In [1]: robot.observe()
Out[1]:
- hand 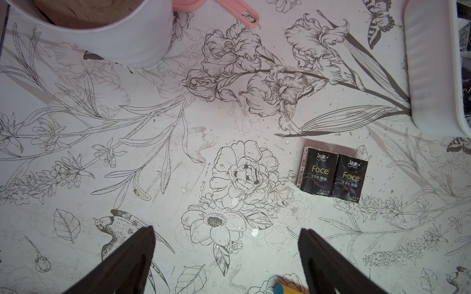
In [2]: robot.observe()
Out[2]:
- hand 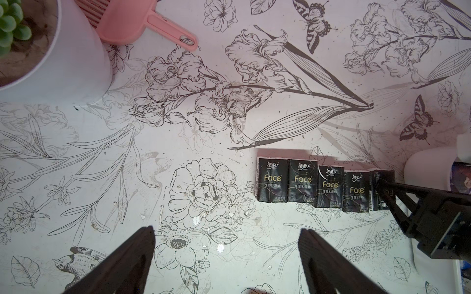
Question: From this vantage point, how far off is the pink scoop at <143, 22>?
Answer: roughly 24.7 cm

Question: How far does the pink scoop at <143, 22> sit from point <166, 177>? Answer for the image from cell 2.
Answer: roughly 21.9 cm

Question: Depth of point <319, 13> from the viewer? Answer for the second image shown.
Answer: roughly 28.4 cm

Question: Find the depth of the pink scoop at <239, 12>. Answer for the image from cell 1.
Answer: roughly 24.4 cm

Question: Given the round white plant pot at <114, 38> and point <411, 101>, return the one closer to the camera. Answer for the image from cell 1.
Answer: the round white plant pot at <114, 38>

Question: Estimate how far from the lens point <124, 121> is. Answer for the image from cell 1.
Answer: roughly 23.2 cm

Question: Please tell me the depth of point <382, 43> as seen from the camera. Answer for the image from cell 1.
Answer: roughly 27.1 cm

